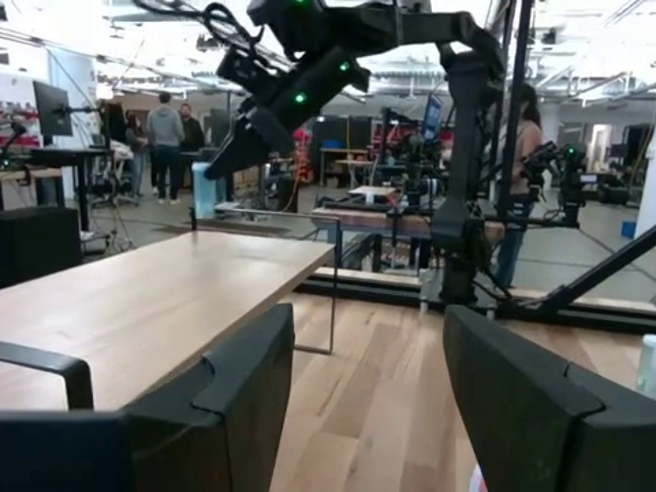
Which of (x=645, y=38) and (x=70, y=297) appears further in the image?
(x=645, y=38)

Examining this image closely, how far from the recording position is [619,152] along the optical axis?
4.133 m

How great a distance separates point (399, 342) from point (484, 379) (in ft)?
1.766

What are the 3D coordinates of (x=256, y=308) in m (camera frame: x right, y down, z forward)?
(-0.053, 0.046, 0.328)

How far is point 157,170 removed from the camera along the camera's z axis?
4551 mm

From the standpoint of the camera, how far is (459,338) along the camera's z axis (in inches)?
3.73

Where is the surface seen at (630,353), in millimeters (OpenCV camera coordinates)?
(418, 148, 597)

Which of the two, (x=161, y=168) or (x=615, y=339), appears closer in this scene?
(x=615, y=339)

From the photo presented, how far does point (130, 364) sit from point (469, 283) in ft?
1.930

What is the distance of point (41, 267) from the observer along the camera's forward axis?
257.0cm

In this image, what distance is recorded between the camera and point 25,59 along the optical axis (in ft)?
13.824

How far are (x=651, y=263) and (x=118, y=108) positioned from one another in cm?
492.1

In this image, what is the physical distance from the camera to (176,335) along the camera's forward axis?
0.894 feet

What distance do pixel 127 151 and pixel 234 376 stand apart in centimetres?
484.8

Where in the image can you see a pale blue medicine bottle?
[204,192]

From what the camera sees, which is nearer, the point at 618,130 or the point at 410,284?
the point at 410,284

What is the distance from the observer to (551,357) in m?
0.076

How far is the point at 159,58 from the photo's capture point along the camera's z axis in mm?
4525
